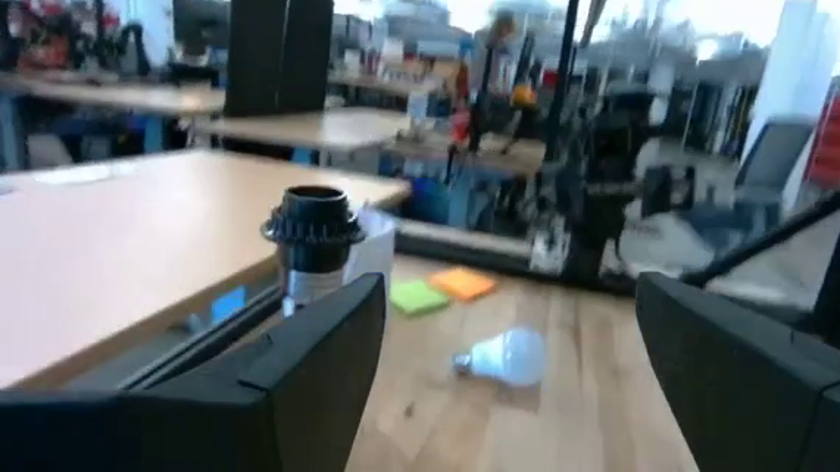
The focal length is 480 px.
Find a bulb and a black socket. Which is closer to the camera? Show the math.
Bulb: at (505, 359), depth ≈ 49.8 cm
Black socket: at (312, 227), depth ≈ 23.6 cm
Compare the depths: 23.6 < 49.8
Answer: black socket
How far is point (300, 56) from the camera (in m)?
2.943
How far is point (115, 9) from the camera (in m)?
3.669
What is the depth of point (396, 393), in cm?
45.0
